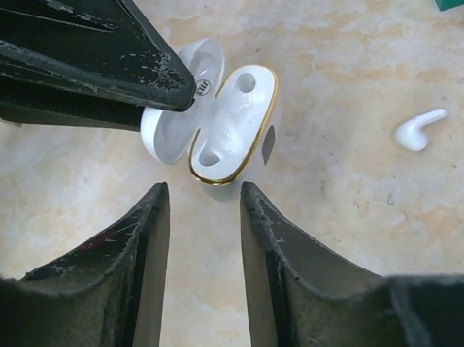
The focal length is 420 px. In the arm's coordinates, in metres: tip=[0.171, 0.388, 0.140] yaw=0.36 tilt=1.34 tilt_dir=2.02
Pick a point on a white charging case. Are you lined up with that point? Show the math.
White charging case: pixel (229, 122)
Where the gripper would land if it went straight down: (205, 192)
Offset right in the picture: about 0.010 m
Offset up in the picture: about 0.025 m
Picture right, in the arm's axes = (cos(yaw), sin(yaw)) = (cos(0.36), sin(0.36)) = (0.936, 0.352)
Picture up, in the arm's axes = (-sin(yaw), cos(yaw)) = (-0.352, 0.936)
Move = offset right * picture right + offset up * picture up = 0.010 * (0.936, 0.352) + 0.025 * (-0.352, 0.936) = (0.001, 0.027) m
New position = tip + move = (0.171, 0.388) + (0.001, 0.027) = (0.172, 0.415) m
Length of the move = sqrt(0.001^2 + 0.027^2) = 0.027 m
Lined up (within 0.02 m)? 0.027 >= 0.02, so no
